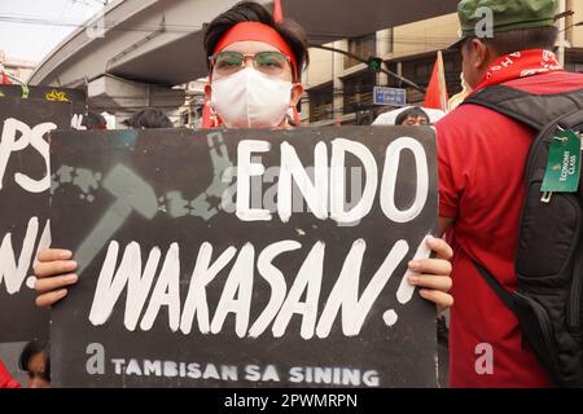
the depth at the red headband? Roughly is fine.
Estimated at 1392 mm.
What's the depth to the black placard at (253, 259)? Roughly is fine.
I'd say 1091 mm.
how about the white face mask, is it farther than 2000 mm from the camera
Write 1 for yes and 0 for no.
0
Can you tell how far point (277, 219) is from the camera? Roughly is fine.
Approximately 1091 mm.
Point (141, 344) nearer to the lens than the red cloth at (520, 66)? Write 1 for yes and 0 for no.
1
